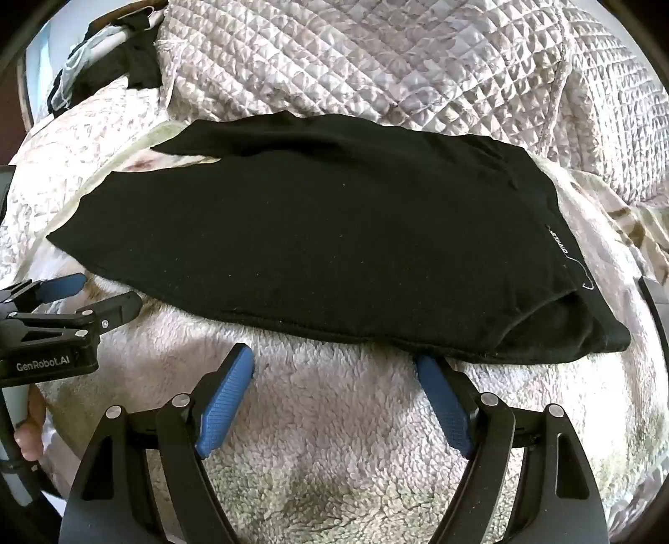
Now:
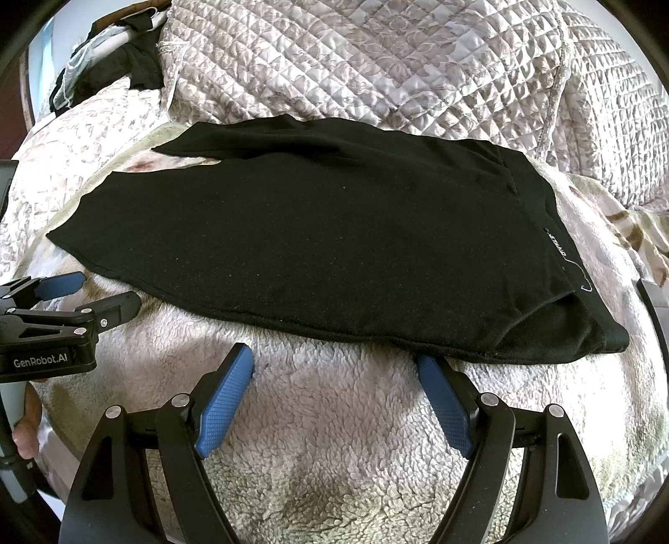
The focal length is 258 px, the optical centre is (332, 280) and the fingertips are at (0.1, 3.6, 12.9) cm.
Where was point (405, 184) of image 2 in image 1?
[406, 181]
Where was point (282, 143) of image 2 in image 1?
[281, 140]
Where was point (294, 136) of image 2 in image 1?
[293, 133]
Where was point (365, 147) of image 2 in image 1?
[365, 143]
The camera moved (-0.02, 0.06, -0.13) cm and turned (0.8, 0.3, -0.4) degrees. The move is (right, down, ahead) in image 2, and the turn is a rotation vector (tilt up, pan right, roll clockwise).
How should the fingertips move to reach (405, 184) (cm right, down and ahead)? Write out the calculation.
Same point in image 1: (406, 181)
Lens distortion: small
With the camera's turn undone = (406, 181) rotated by (-0.8, -0.3, 0.4) degrees = (405, 186)
Disparity in y = 186 - 184 = 2 px, too small to triangulate
Estimated depth ≈ 21.1 cm
Right of the camera ≈ 6.5 cm
Down from the camera ≈ -8.5 cm
Offset = (right, down, depth) - fingertips = (6.5, -8.5, 21.1) - (0.1, 3.6, 12.9) = (6.4, -12.1, 8.2) cm
Between the fingers? no
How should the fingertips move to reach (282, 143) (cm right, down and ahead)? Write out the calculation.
Same point in image 1: (281, 140)
Lens distortion: too large to triangulate
Estimated depth ≈ 25.3 cm
Right of the camera ≈ -5.6 cm
Down from the camera ≈ -15.2 cm
Offset = (right, down, depth) - fingertips = (-5.6, -15.2, 25.3) - (0.1, 3.6, 12.9) = (-5.7, -18.8, 12.4) cm
Between the fingers? no
